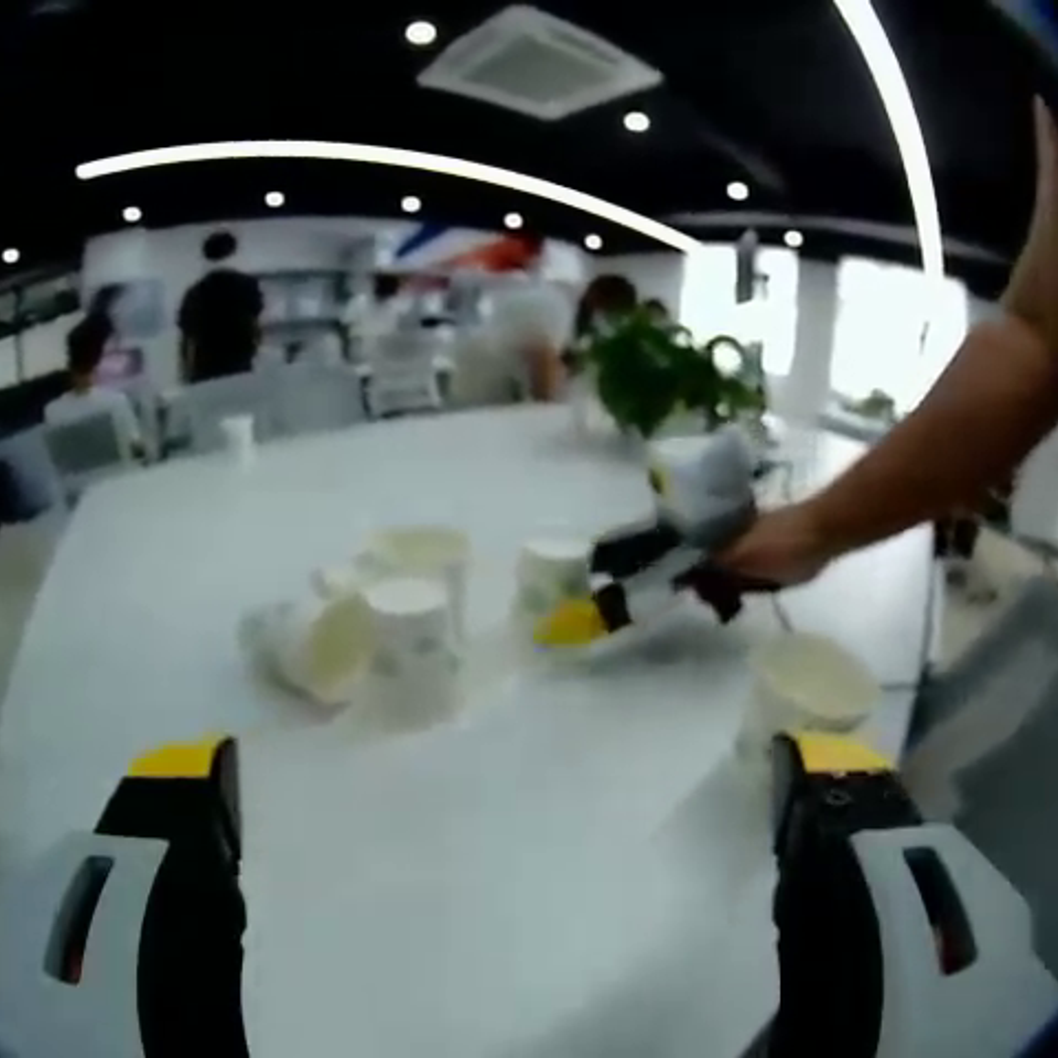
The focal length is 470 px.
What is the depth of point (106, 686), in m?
0.282
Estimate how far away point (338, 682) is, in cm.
28.3
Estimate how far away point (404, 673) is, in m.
0.265
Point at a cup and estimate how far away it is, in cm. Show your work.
Pixel: (408, 693)
Edge pixels: (371, 651), (459, 655)
Size in the image = √((459 - 371)² + (655 - 651)²) = 88 px
Real size ≈ 5.3 cm
Distance from the camera = focal length × real size / size in the image = 470 × 5.3 / 88 = 28.3 cm
